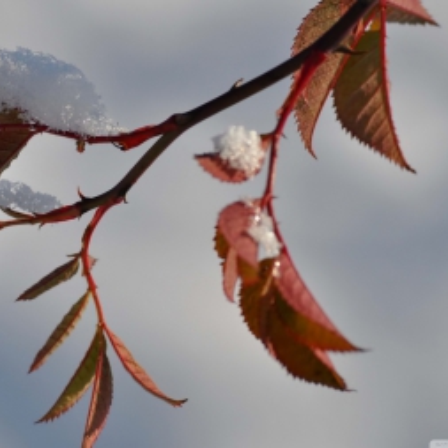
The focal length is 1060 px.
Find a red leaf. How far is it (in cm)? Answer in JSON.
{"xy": [369, 96], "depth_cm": 24.0}
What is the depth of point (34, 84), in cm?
25.9
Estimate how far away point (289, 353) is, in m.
0.207
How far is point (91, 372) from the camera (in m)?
0.282
